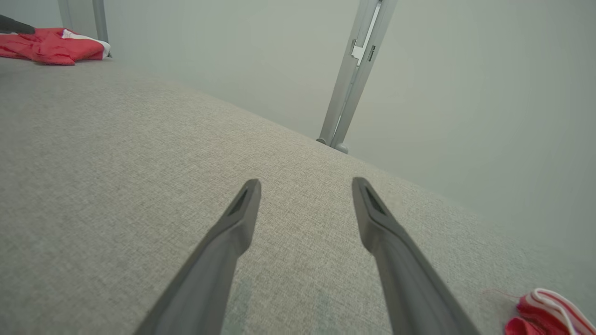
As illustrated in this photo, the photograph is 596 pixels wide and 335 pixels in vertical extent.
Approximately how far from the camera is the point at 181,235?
14.9cm

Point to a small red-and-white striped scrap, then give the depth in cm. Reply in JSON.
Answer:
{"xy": [545, 314], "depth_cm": 14.0}

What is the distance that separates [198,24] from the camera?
2.286ft

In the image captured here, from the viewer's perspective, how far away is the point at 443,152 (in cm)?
55.9

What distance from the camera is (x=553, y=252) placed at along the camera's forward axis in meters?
0.26

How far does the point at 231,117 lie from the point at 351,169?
18.7 cm

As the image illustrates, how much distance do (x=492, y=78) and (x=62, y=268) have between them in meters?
0.67

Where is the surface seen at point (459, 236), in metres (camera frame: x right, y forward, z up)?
(0.162, 0.228, -0.069)

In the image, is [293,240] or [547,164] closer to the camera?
[293,240]

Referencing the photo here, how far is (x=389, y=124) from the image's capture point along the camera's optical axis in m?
0.59

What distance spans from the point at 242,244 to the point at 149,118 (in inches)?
9.87

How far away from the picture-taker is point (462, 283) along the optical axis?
17.4 centimetres

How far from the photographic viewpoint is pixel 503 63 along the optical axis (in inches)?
17.46

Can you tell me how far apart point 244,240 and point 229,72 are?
2.432 ft

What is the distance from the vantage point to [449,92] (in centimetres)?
50.4

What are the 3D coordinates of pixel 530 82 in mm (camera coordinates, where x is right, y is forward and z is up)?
(461, 436, 170)

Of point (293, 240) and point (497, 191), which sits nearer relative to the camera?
point (293, 240)

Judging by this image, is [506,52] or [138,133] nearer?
[138,133]
